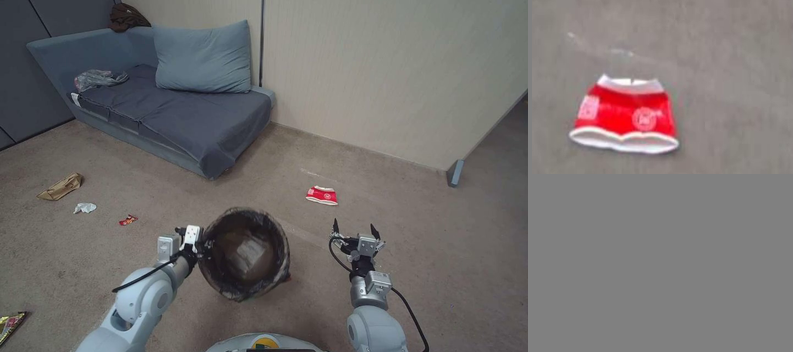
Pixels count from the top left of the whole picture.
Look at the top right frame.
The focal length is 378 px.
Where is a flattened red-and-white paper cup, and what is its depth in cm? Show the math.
Location: (625, 124)
Edges: (579, 111), (673, 118)
Size in the image = sqrt((673 - 579)^2 + (118 - 111)^2) = 94 px
Real size ≈ 15.5 cm
Depth = focal length * real size / size in the image = 378 * 15.5 / 94 = 62.3 cm
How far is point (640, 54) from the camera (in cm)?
76.8
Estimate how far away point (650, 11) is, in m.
0.893
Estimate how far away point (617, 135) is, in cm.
58.6
